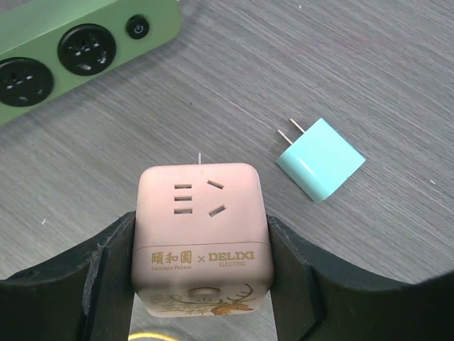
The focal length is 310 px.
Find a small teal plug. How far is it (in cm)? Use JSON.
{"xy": [320, 160], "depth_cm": 20.3}
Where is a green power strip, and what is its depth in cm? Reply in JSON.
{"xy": [42, 48], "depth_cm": 17.8}
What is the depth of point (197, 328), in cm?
20.8
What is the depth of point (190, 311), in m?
0.14
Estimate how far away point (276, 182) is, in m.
0.23
